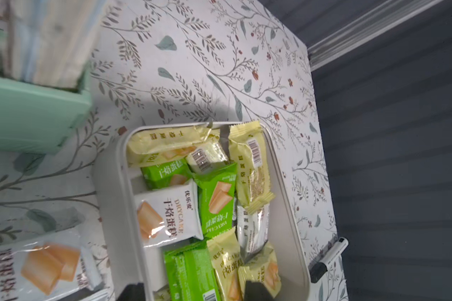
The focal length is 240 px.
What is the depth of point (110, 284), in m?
0.19
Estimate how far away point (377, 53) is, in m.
0.52
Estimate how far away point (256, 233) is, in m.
0.26
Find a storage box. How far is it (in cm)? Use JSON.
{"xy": [135, 263], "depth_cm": 15.3}
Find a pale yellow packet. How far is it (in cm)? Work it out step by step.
Pixel: (247, 139)
Opposite edges: (243, 123), (258, 209)
Apparent size = sqrt((258 - 243)^2 + (209 - 123)^2) = 87 px
Physical size ≈ 8.3 cm
Distance from the camera = focal length * physical size / apparent size = 240 * 8.3 / 87 = 22.9 cm
